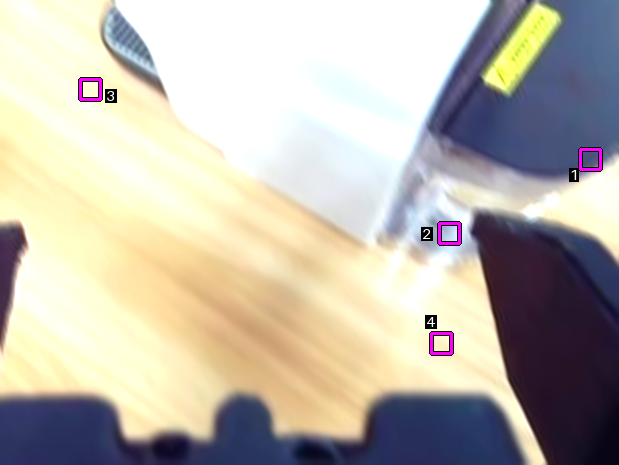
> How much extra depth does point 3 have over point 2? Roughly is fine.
Approximately 11 cm.
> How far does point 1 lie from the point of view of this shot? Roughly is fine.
Approximately 25 cm.
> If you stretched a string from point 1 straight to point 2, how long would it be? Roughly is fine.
Approximately 10 cm.
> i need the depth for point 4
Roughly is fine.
Approximately 40 cm.
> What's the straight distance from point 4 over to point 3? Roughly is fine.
Approximately 32 cm.
